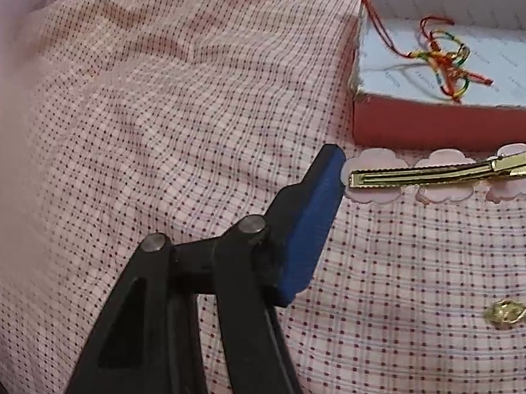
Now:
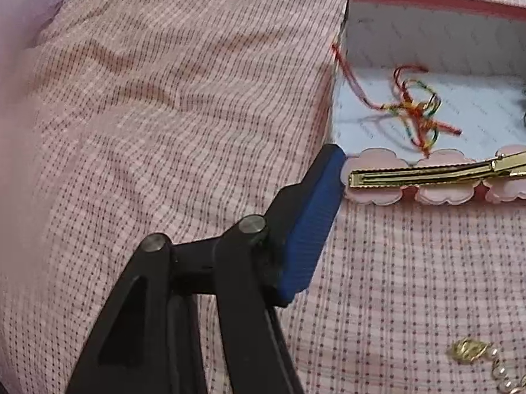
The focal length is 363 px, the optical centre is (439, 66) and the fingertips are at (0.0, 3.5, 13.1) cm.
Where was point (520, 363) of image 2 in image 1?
out of view
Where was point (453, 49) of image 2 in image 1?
[480, 2]
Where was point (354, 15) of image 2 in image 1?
out of view
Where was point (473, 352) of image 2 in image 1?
[512, 315]
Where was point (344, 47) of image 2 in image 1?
out of view
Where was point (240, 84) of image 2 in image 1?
[258, 35]
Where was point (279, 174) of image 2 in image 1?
[299, 121]
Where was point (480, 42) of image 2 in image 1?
out of view
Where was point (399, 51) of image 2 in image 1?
[425, 2]
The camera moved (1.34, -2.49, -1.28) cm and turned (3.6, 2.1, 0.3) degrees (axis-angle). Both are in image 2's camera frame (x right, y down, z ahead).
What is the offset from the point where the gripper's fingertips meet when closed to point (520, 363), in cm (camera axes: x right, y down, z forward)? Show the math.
Match in image 1: out of view, so can't triangulate
Depth by eye ≈ 14.9 cm
Right of the camera ≈ 4.6 cm
Down from the camera ≈ 16.8 cm
Offset = (right, down, depth) - fingertips = (4.6, 16.8, 14.9) - (0.0, 3.5, 13.1) = (4.6, 13.3, 1.8) cm
Would closing now pinch that exact spot? no
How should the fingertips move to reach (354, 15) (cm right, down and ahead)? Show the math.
Match in image 1: out of view, so can't triangulate
Depth by eye ≈ 32.3 cm
Right of the camera ≈ -7.8 cm
Down from the camera ≈ -4.7 cm
Offset = (right, down, depth) - fingertips = (-7.8, -4.7, 32.3) - (0.0, 3.5, 13.1) = (-7.8, -8.2, 19.2) cm
Would closing now pinch that exact spot? no
